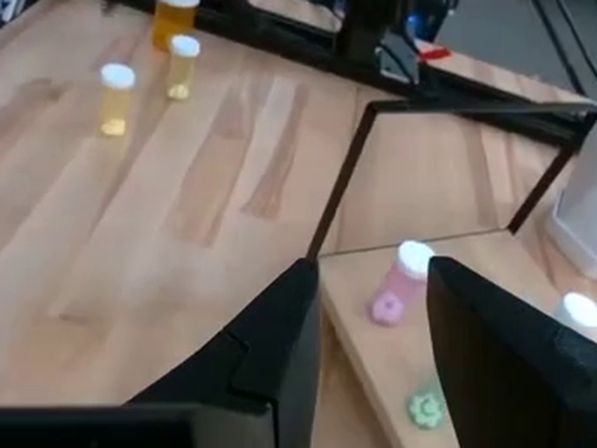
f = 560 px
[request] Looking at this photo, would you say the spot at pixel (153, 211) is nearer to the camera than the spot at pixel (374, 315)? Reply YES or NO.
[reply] NO.
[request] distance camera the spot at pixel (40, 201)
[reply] Approx. 0.427 m.
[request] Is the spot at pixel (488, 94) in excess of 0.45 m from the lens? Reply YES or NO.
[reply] YES.
